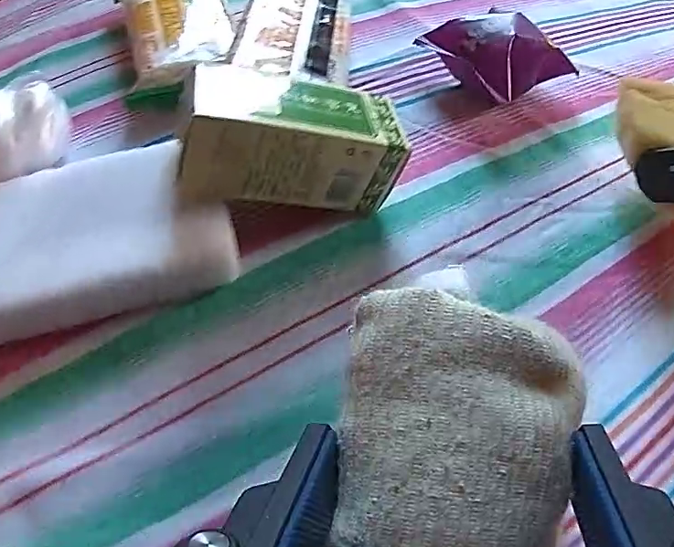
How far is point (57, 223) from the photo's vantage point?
0.535ft

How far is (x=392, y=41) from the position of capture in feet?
0.849

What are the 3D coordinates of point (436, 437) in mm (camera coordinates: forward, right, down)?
(102, 18, 31)

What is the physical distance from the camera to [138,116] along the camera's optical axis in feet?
0.721

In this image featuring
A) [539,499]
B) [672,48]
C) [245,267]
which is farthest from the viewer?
[672,48]

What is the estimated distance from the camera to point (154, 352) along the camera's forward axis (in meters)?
0.159

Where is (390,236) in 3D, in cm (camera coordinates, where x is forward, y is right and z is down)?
(18.8, 1.8, -1.2)

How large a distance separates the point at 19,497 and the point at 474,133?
208 mm

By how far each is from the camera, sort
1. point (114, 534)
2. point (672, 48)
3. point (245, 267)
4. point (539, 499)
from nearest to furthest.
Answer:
point (539, 499)
point (114, 534)
point (245, 267)
point (672, 48)

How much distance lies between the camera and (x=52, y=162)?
0.194 metres

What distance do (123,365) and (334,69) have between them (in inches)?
5.23

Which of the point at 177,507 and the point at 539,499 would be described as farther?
the point at 177,507

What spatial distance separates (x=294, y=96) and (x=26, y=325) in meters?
0.107

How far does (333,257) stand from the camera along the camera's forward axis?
18.1 centimetres

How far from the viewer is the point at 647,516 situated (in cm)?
7.5

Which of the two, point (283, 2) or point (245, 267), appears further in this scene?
point (283, 2)

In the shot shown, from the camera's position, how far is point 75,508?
0.429ft

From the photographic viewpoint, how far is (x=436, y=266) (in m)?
0.181

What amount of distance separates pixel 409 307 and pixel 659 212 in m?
0.143

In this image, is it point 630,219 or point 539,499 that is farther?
point 630,219

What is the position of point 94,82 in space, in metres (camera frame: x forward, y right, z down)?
(0.235, -0.116, -0.087)

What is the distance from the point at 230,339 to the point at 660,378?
0.134 m

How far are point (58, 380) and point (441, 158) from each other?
0.512ft
